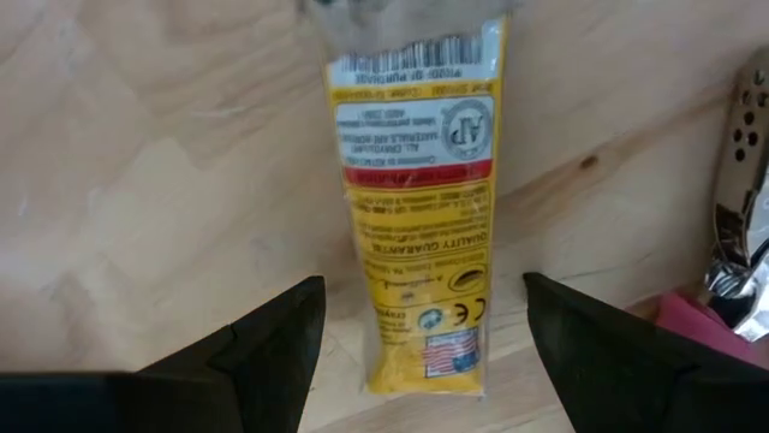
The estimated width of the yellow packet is 3 cm.
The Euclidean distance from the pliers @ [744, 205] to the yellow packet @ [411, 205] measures 8 cm.
